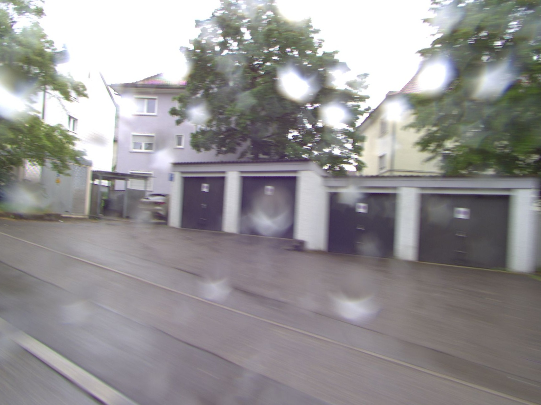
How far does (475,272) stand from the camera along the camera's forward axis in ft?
30.9

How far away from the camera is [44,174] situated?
572 inches

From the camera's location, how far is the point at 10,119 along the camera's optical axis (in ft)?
34.8

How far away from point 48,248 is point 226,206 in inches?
266

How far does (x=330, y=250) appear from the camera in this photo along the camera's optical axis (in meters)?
12.2

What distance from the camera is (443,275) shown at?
8.72 m

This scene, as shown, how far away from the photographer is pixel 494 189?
10065 mm

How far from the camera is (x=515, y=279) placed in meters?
8.87

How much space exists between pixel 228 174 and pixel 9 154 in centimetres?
901

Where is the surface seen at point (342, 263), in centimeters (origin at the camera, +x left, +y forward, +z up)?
(-200, 941, -164)

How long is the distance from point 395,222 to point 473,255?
2381 mm

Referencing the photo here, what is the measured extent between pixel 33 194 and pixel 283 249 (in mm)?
10264

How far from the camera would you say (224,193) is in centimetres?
1318

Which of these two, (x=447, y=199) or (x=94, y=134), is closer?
(x=447, y=199)

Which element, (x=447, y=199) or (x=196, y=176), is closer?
(x=447, y=199)

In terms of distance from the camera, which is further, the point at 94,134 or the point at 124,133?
the point at 94,134

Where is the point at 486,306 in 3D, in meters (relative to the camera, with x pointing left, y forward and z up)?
(-3.69, 5.85, -1.72)

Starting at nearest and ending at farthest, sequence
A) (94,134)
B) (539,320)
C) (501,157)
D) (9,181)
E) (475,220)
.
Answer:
(539,320) → (475,220) → (9,181) → (501,157) → (94,134)

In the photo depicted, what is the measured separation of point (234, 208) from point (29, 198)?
364 inches

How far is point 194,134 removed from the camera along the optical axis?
71.8 feet

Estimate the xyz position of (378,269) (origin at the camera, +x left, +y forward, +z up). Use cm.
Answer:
(-287, 903, -173)

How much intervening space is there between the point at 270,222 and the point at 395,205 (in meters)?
4.29

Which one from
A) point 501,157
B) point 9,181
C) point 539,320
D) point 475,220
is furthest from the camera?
point 501,157
